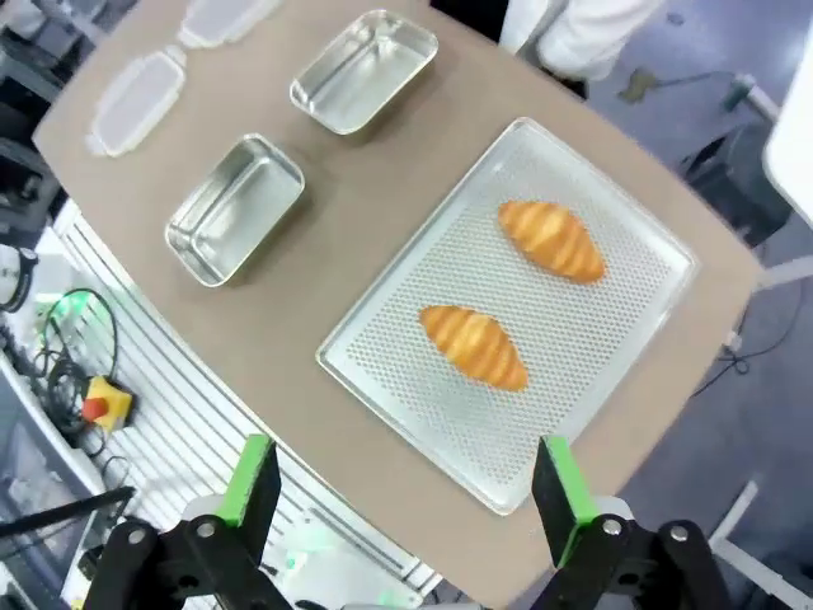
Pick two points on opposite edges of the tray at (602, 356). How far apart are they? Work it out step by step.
Actual span ≈ 31.0 cm
Opposite edges: (416, 233), (609, 394)
Span in pixels = sqrt((609 - 416)^2 + (394 - 233)^2) = 251 px
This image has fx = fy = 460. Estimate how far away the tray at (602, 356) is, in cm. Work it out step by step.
Depth = focal length * actual span / span in pixels = 460 * 31.0 / 251 = 56.8 cm
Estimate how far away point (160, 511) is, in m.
0.714
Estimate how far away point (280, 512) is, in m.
0.689
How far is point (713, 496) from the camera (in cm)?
128.6
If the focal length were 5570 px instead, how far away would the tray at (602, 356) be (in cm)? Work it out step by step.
Depth = focal length * actual span / span in pixels = 5570 * 31.0 / 251 = 687.9 cm
